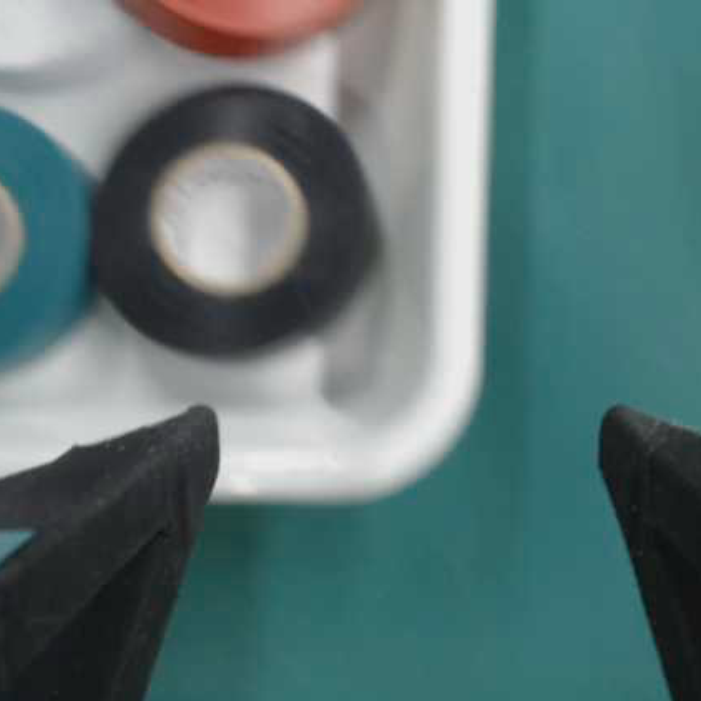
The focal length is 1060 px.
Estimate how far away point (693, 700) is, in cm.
12.8
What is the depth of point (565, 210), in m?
0.270
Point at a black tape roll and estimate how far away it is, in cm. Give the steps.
Pixel: (266, 128)
Endpoints: (96, 264), (362, 175)
Size in pixels = sqrt((362 - 96)^2 + (264 - 175)^2) = 280 px
Physical size: about 6.9 cm
Depth = focal length * physical size / size in pixels = 1060 * 6.9 / 280 = 26.1 cm
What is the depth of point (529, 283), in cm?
27.0
